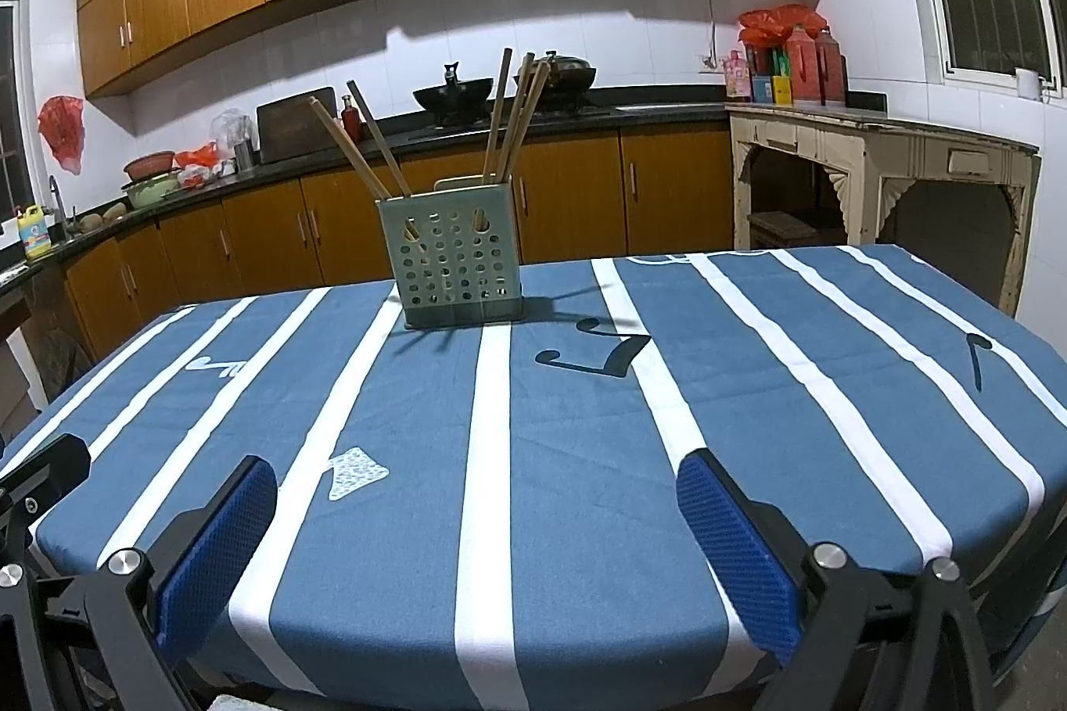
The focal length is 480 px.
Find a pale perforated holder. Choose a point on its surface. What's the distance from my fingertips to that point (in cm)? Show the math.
Where the fingertips would meet: pixel (481, 450), depth ≈ 12.9 cm
Pale perforated holder: pixel (450, 238), depth ≈ 46.3 cm
Ahead = object depth − fingertip depth = 46.3 − 12.9 = 33.4 cm
Right of the fingertips ≈ -2.8 cm
Down from the fingertips ≈ -11.3 cm
Total distance = √(ahead² + right² + down²) = √(33.4² + (-2.8)² + (-11.3)²) = 35.4 cm
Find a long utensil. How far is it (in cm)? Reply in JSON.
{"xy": [493, 133], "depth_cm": 42.2}
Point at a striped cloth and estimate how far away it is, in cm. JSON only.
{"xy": [480, 539], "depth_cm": 24.8}
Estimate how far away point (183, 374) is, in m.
0.486
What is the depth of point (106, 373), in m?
0.509
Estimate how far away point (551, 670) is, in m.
0.186
